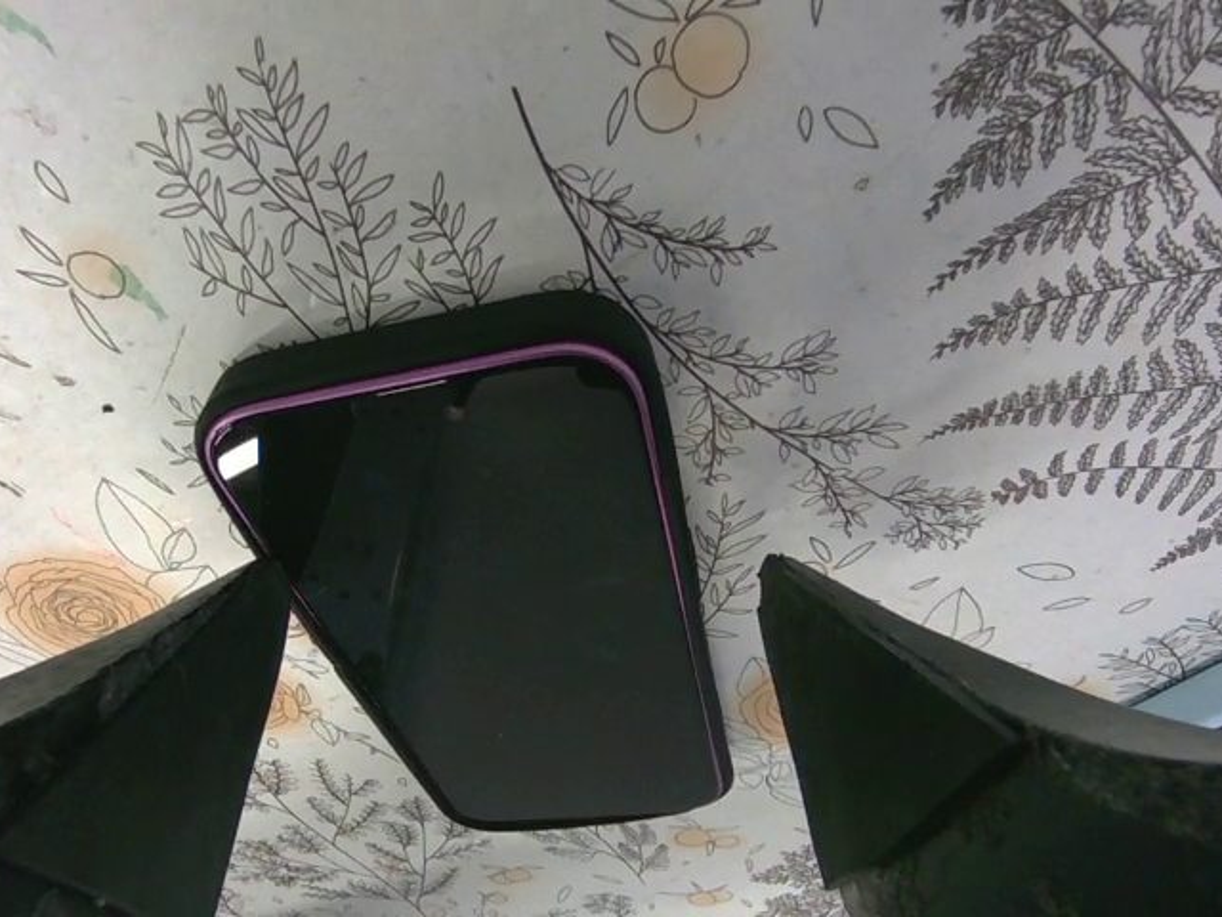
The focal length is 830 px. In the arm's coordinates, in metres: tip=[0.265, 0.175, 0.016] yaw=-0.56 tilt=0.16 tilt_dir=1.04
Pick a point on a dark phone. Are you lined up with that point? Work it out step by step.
Dark phone: pixel (491, 593)
Spot straight below the gripper: (520, 564)
Offset right in the image ≈ -0.006 m
Offset up in the image ≈ -0.008 m
Image right, in the arm's axes = (cos(yaw), sin(yaw)) = (cos(-0.56), sin(-0.56)) = (0.847, -0.531)
Image up, in the arm's axes = (-sin(yaw), cos(yaw)) = (0.531, 0.847)
Move = offset right · image right + offset up · image up = -0.006 · (0.847, -0.531) + (-0.008) · (0.531, 0.847) = (-0.009, -0.004) m
Target = tip + move = (0.265, 0.175) + (-0.009, -0.004) = (0.256, 0.171) m
Distance to move = √((-0.009)² + (-0.004)²) = 0.010 m
Lined up (within 0.02 m)? 0.010 < 0.02, so yes
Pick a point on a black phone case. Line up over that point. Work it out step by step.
Black phone case: pixel (281, 383)
Spot straight below the gripper: (520, 564)
Offset right in the image ≈ -0.037 m
Offset up in the image ≈ 0.038 m
Image right, in the arm's axes = (cos(yaw), sin(yaw)) = (cos(-0.56), sin(-0.56)) = (0.847, -0.531)
Image up, in the arm's axes = (-sin(yaw), cos(yaw)) = (0.531, 0.847)
Move = offset right · image right + offset up · image up = -0.037 · (0.847, -0.531) + 0.038 · (0.531, 0.847) = (-0.011, 0.052) m
Target = tip + move = (0.265, 0.175) + (-0.011, 0.052) = (0.254, 0.227) m
Distance to move = √((-0.011)² + 0.052²) = 0.053 m
Lined up before the move (within 0.02 m)? 0.053 ≥ 0.02, so no
